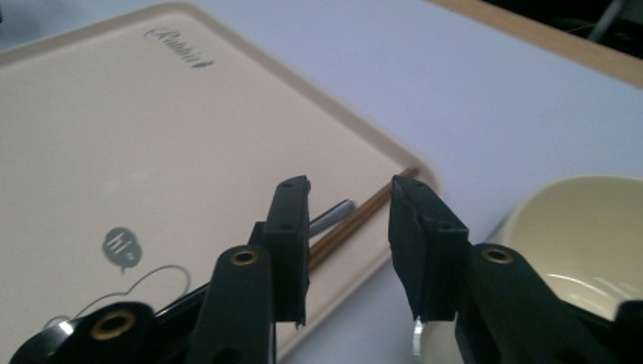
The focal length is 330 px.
Input: Which of point (x=442, y=254) and point (x=373, y=149) is at the greater distance from the camera?
Output: point (x=373, y=149)
Input: the depth at point (x=622, y=163)?
Output: about 24.4cm
Input: point (x=519, y=167) further from lens than point (x=238, y=58)
(Y/N)
Output: N
Input: What's the length of the vector from point (x=442, y=254) to point (x=622, y=163)?
Output: about 26.4cm
Input: dist point (x=373, y=149) to point (x=622, y=41)?
Output: about 192.1cm
Input: Please report the distance between the lens and point (x=622, y=41).
Output: about 149.1cm
